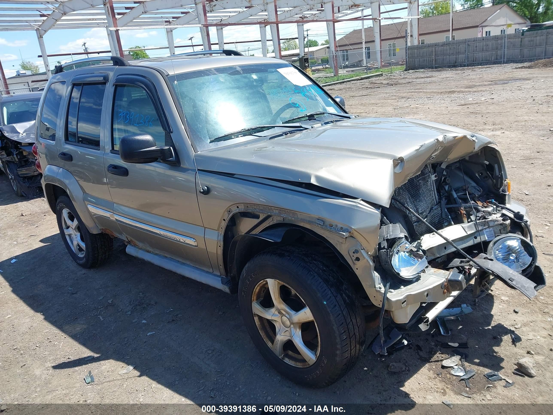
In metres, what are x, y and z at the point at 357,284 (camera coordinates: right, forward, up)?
(0.53, 2.83, -0.50)

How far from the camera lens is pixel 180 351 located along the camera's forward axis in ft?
11.6

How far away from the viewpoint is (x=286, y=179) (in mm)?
2703

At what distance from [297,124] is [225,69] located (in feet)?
2.65

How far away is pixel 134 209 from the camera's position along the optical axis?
154 inches

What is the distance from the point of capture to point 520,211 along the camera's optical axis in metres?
3.47

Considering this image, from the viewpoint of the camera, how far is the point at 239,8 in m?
30.7

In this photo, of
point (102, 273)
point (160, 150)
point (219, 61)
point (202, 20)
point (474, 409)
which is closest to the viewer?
point (474, 409)

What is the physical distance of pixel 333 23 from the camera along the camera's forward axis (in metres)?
35.4

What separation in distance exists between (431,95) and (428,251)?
15484mm

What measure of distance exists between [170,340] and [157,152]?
5.29 ft

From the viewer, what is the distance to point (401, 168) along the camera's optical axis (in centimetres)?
272

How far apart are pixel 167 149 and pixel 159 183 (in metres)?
0.36

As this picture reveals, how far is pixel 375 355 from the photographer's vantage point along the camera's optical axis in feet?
10.5

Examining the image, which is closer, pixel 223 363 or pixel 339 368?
pixel 339 368

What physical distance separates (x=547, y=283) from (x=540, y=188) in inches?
102

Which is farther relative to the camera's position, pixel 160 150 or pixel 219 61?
pixel 219 61

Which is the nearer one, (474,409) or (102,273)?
(474,409)

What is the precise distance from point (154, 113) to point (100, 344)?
203 centimetres

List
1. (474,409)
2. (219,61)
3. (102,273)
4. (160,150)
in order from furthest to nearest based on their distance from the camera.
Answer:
(102,273) → (219,61) → (160,150) → (474,409)

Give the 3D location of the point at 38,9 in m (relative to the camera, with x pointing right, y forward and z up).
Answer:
(-13.35, 24.52, 11.09)

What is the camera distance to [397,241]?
2.61m

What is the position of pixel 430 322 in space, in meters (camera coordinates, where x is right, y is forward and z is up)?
(0.97, 2.76, -0.72)
